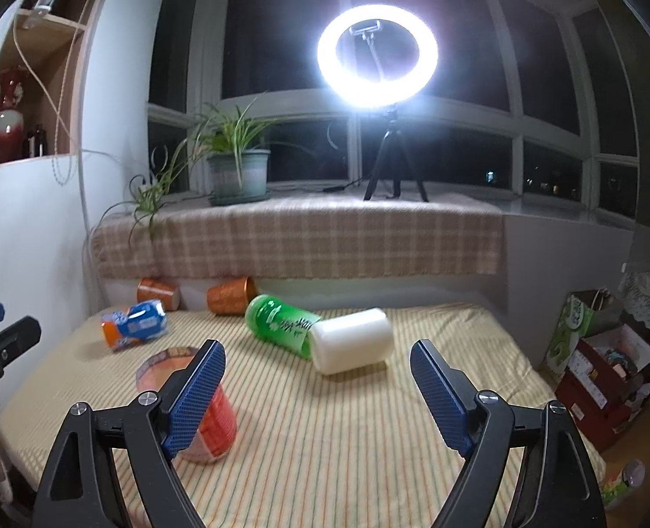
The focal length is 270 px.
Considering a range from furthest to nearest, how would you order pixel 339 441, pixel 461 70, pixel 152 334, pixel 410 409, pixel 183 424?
1. pixel 461 70
2. pixel 152 334
3. pixel 410 409
4. pixel 339 441
5. pixel 183 424

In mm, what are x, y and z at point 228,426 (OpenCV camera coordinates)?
(-93, 158, 216)

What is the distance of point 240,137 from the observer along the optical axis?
0.528 m

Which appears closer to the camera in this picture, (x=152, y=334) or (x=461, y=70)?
(x=152, y=334)

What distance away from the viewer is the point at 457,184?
118.5 cm

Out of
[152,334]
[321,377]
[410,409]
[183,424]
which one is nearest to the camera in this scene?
[183,424]

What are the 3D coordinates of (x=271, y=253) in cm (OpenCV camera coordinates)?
(-9.7, -1.8, 48.4)

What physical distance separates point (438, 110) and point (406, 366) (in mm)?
1195

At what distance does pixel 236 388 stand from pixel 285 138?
112.0 cm

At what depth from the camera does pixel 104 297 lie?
52.5 cm

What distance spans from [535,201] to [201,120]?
1762 mm

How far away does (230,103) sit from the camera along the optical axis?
103.6 cm

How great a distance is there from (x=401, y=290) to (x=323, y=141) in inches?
35.17

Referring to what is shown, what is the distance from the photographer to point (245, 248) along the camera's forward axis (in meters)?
0.484

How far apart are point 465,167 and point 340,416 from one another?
1296mm

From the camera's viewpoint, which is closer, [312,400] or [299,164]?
[312,400]

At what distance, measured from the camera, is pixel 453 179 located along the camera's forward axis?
3.872 ft

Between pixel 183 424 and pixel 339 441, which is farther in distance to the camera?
pixel 339 441

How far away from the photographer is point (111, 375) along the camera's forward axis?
0.958 feet

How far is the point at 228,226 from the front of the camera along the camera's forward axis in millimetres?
471

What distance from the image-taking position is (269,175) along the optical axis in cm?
121.7

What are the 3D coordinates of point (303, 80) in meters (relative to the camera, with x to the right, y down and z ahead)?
(-0.093, -0.829, 1.019)

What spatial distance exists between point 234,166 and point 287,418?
48.5 centimetres
